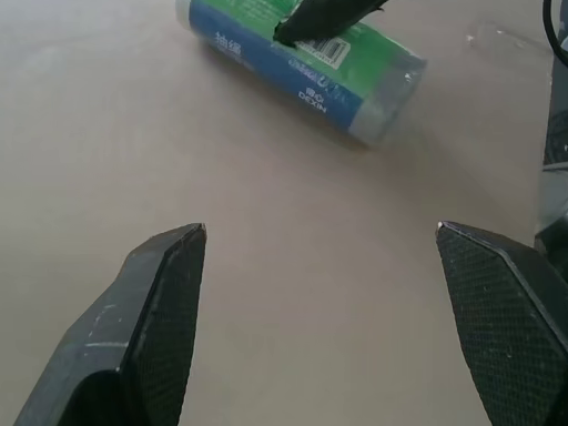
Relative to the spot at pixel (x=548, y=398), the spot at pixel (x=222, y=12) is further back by 19 cm.
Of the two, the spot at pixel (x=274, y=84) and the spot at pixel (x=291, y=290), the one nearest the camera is the spot at pixel (x=291, y=290).
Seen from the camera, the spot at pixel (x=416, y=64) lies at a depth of 24 cm.
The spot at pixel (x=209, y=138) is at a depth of 25 cm.
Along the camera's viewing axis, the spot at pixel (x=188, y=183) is 24 cm out.
